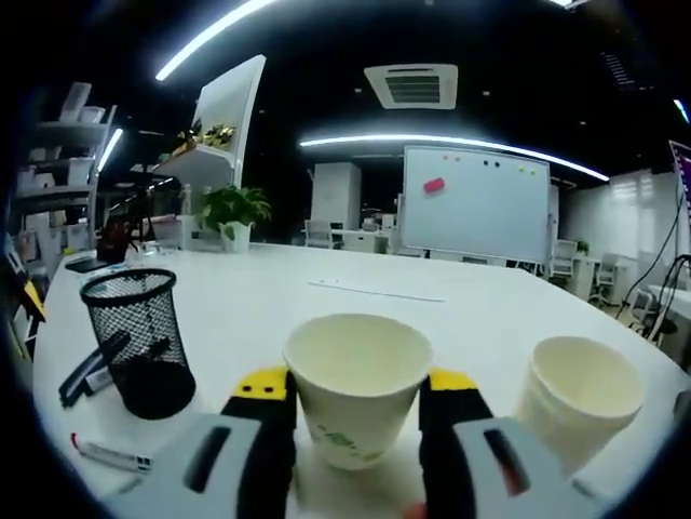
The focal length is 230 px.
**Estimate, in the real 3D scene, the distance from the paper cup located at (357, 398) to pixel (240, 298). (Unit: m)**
0.365 meters

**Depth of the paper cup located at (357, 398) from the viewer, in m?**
0.069 meters

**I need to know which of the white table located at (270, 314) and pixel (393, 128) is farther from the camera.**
pixel (393, 128)

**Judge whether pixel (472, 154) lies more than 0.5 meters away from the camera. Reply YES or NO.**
YES

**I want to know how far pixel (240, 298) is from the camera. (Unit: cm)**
36.8 centimeters

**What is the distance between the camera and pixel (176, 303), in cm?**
30.1 centimeters

